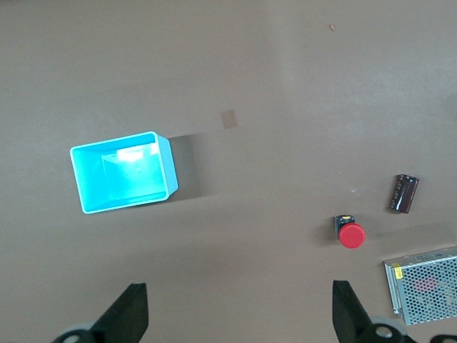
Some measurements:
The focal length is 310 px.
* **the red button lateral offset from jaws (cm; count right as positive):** 14.4
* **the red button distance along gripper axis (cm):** 29.8
